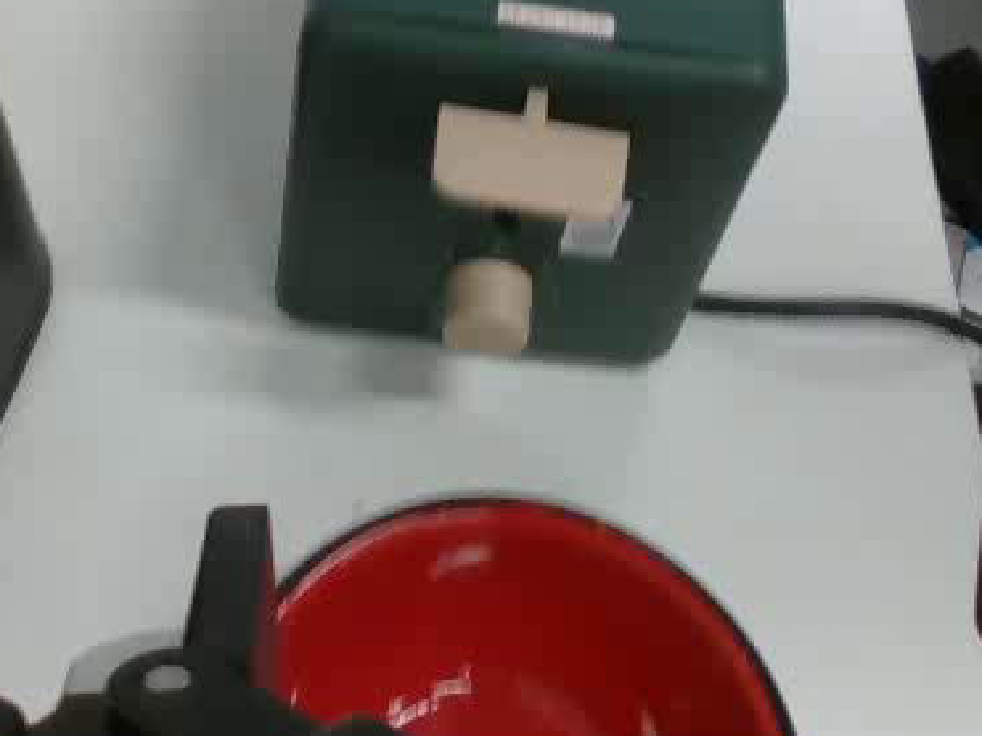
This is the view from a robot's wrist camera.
Q: Verify: width of the round knob > 0.01 m? Return a boolean.
A: True
